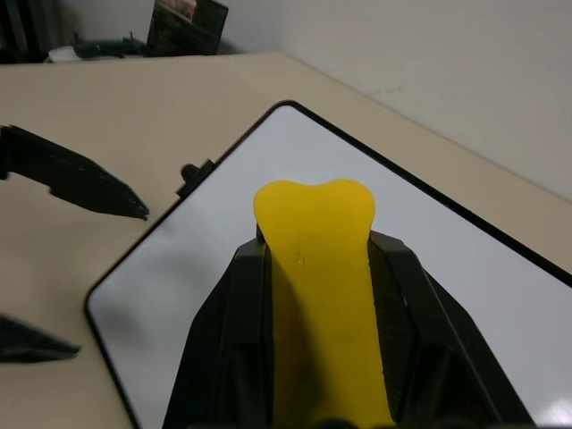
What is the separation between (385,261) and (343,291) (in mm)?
14

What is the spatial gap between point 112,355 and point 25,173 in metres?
0.115

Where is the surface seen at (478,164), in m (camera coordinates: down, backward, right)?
(-0.069, -0.490, 0.276)

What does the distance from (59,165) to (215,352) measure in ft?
0.496

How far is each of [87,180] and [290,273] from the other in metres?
0.130

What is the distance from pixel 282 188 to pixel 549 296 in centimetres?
13.2

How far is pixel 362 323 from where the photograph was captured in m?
0.085

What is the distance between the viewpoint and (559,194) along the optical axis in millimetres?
455

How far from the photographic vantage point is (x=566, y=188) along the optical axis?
1.463ft

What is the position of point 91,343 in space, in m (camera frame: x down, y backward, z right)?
(0.080, -0.214, -0.117)

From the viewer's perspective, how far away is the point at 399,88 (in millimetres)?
576

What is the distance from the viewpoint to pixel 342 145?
0.212 metres

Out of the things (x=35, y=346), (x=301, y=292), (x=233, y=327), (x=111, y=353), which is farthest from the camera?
(x=111, y=353)

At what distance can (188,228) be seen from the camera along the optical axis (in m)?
0.232

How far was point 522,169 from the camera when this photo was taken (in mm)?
473

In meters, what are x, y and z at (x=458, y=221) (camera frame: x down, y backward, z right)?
(0.003, -0.169, 0.085)

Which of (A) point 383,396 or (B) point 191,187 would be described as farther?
(B) point 191,187

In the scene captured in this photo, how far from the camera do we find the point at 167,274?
0.733 feet

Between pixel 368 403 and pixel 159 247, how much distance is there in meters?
0.185

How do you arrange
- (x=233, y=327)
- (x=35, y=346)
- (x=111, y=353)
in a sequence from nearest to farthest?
(x=233, y=327) → (x=35, y=346) → (x=111, y=353)

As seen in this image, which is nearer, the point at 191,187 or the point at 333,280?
the point at 333,280

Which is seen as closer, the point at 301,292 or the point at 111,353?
the point at 301,292

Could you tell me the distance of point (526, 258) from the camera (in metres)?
0.157
